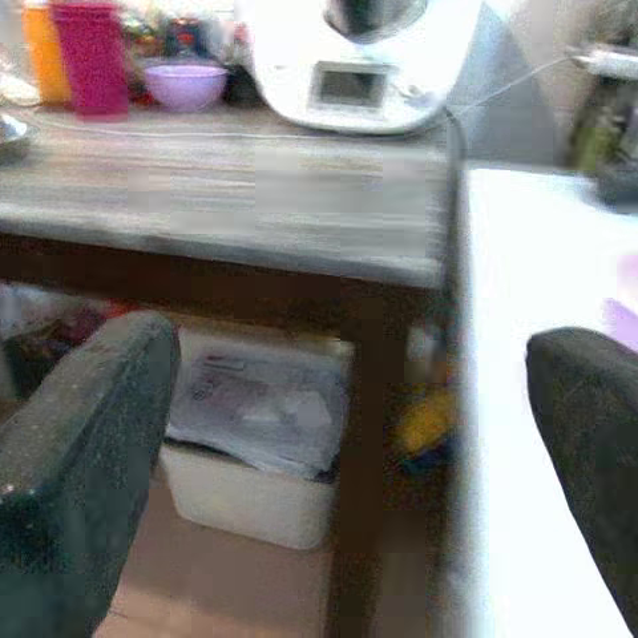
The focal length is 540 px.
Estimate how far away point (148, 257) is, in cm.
40.9
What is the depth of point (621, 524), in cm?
7.3
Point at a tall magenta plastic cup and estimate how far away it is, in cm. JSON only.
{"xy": [87, 25], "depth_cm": 72.4}
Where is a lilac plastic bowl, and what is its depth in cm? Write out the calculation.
Position in the image: (181, 87)
Edges: (148, 88), (223, 88)
Size in the image = 223 - 148 = 75 px
Actual size ≈ 11.8 cm
Depth = focal length · actual size / size in the image = 540 · 11.8 / 75 = 85.0 cm
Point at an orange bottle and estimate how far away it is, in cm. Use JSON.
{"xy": [39, 29], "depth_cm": 80.3}
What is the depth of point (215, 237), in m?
0.389
